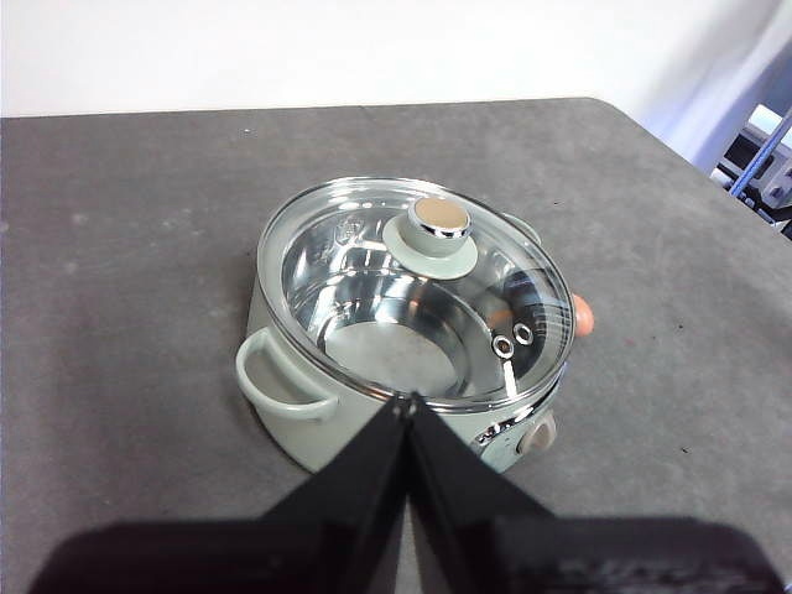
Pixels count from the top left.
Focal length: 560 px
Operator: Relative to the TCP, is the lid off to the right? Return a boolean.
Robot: False
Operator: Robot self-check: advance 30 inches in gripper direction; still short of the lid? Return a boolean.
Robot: False
